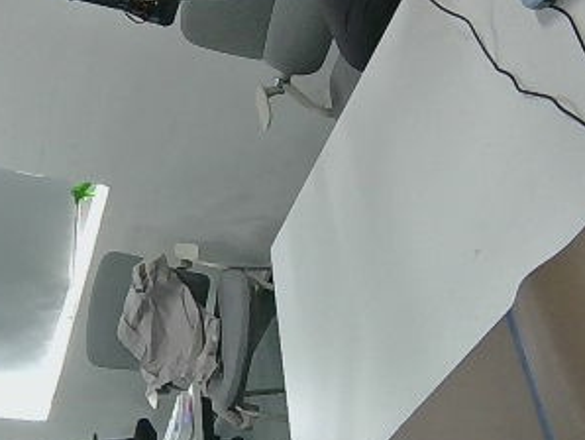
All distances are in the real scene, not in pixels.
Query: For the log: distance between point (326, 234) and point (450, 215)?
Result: 0.42 meters
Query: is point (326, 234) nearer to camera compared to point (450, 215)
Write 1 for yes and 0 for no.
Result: 0
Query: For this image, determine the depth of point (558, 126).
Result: 0.98 meters
